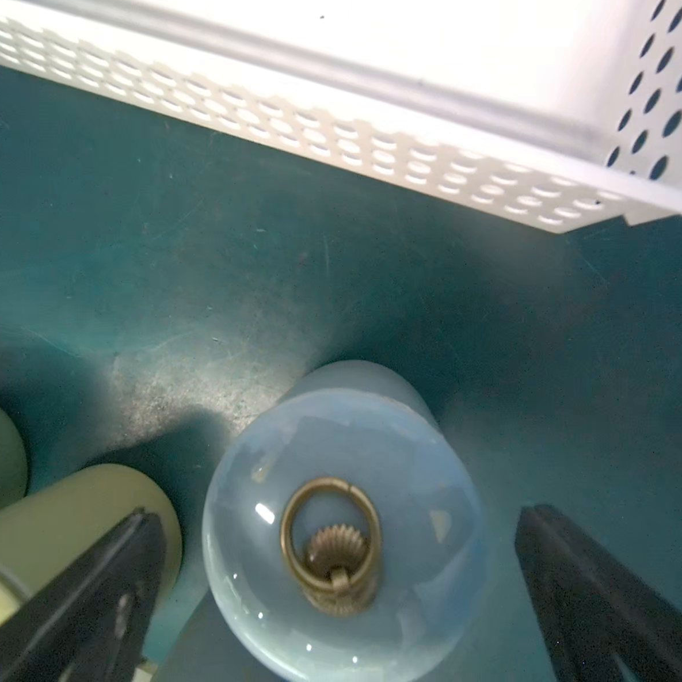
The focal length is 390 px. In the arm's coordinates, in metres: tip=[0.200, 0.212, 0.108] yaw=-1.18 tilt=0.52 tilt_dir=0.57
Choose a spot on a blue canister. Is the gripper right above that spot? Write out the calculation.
Blue canister: at (336, 445)
Where the gripper would land: (336, 537)
Error right in the picture ≈ -0.001 m
Error up in the picture ≈ 0.020 m
Picture right, in the arm's axes = (cos(yaw), sin(yaw)) = (cos(-1.18), sin(-1.18)) = (0.381, -0.925)
Picture up, in the arm's axes = (-sin(yaw), cos(yaw)) = (0.925, 0.381)
Move = error right · picture right + error up · picture up = -0.001 · (0.381, -0.925) + 0.020 · (0.925, 0.381) = (0.018, 0.009) m
New position = tip + move = (0.200, 0.212) + (0.018, 0.009) = (0.218, 0.221) m
Distance to move = √(0.018² + 0.009²) = 0.02012 m
Lined up (within 0.02 m)? 0.02012 ≥ 0.02, so no
